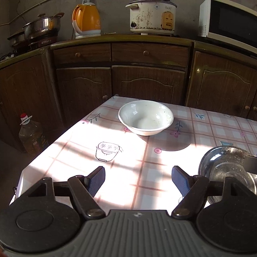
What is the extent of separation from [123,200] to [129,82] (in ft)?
1.992

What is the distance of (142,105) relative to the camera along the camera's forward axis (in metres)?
0.463

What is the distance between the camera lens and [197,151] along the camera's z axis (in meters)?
0.363

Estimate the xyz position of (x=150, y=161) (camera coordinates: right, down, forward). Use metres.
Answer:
(0.052, 0.080, 0.345)

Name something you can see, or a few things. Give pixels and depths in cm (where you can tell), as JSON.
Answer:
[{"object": "checked tablecloth", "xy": [119, 158], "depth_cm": 35.4}, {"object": "microwave", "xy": [238, 27], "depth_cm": 44.4}, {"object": "clear glass bowl", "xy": [230, 168]}, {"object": "orange kettle", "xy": [86, 20], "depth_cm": 67.7}, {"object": "oil bottle", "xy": [31, 134], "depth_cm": 75.5}, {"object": "large white bowl", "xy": [146, 117], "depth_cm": 46.0}]

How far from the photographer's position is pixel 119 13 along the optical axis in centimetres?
90.1

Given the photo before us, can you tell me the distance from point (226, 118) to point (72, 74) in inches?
32.18

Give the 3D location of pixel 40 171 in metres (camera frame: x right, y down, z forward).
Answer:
(-0.206, 0.096, 0.287)

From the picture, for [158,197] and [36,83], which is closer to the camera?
[158,197]

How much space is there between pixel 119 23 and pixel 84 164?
111.0 cm

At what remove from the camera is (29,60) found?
66.2 centimetres

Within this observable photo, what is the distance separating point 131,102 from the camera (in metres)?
0.456

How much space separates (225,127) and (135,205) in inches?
16.06

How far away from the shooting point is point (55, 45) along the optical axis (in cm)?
68.5

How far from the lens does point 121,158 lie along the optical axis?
353 mm

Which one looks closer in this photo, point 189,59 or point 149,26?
point 189,59

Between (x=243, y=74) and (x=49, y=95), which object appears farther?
(x=49, y=95)

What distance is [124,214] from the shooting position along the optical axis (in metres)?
0.059
